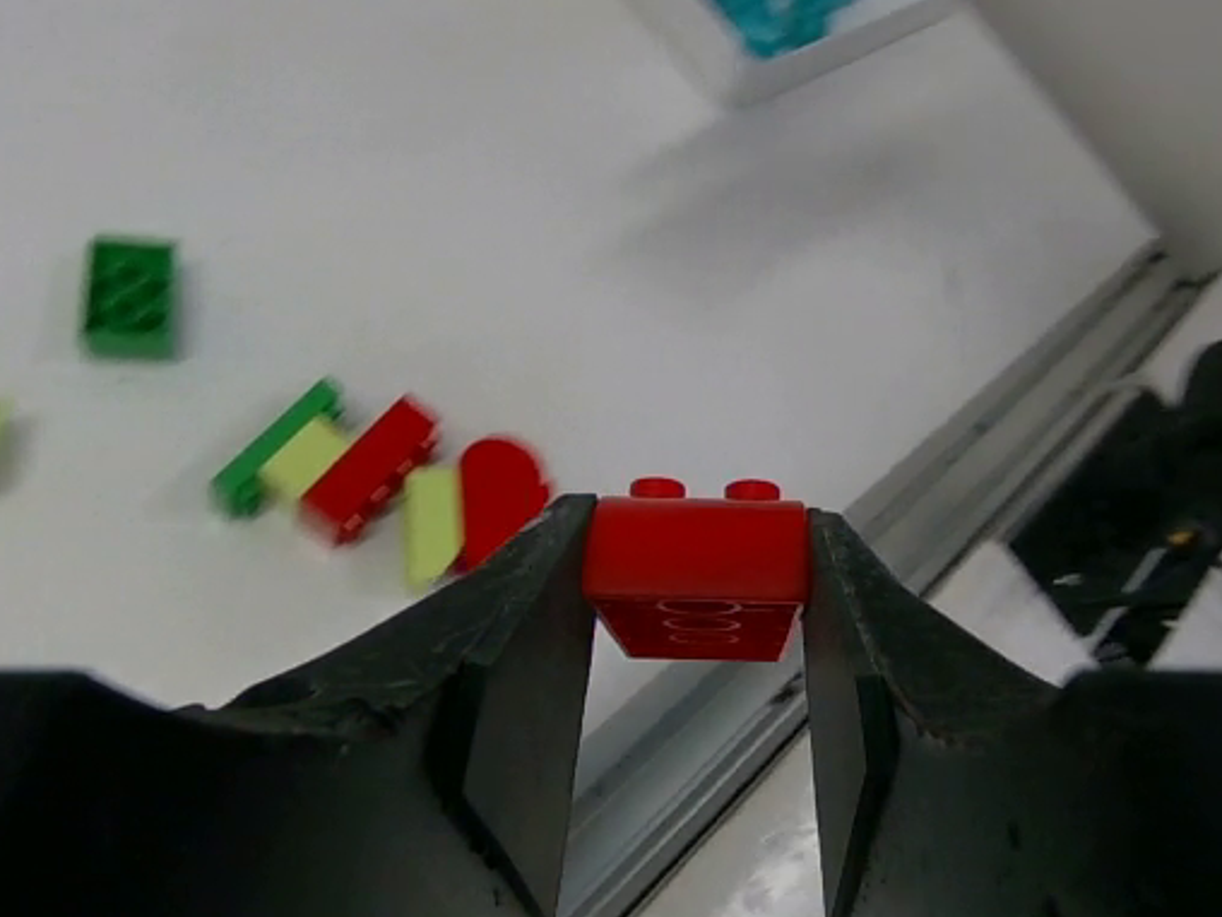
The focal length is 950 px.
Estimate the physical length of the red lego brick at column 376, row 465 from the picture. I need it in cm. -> Roughly 6.4 cm.
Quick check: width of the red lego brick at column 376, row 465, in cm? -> Around 2.5 cm across.
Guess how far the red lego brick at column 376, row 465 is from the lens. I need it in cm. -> Depth: 38.7 cm.
